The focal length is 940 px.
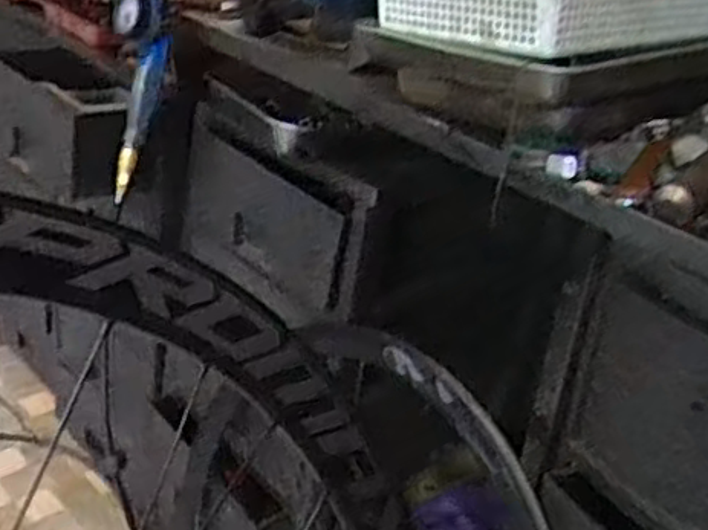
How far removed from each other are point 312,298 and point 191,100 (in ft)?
1.063

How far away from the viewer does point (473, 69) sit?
91.2cm

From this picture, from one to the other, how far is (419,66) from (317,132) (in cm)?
24.6

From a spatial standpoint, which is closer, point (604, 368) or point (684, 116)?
point (604, 368)

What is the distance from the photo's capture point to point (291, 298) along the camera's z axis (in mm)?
1195

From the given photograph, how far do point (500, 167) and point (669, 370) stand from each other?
23.2 centimetres

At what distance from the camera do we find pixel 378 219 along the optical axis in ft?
3.762

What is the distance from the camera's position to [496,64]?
2.867 ft

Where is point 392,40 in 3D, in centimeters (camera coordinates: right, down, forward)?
(4.0, -23.7, 98.9)

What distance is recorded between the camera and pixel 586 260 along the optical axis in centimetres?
83.2

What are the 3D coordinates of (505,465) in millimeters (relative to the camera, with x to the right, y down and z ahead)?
(147, 195, 924)

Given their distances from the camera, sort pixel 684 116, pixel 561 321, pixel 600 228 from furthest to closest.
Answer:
pixel 684 116 → pixel 561 321 → pixel 600 228

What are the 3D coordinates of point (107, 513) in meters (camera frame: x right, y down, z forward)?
(-0.427, 0.432, 1.631)

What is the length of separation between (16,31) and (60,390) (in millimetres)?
713

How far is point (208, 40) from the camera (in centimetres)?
121.7

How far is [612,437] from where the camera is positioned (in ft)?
2.855

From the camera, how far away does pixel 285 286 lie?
1196 millimetres

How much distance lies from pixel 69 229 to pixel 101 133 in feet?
2.985

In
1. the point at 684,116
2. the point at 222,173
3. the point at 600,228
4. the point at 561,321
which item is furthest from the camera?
the point at 222,173

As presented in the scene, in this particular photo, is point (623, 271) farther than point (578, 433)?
No

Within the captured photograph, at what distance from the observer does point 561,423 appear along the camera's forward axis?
91.5 centimetres

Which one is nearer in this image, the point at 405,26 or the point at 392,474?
the point at 405,26

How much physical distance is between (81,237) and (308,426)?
0.162m
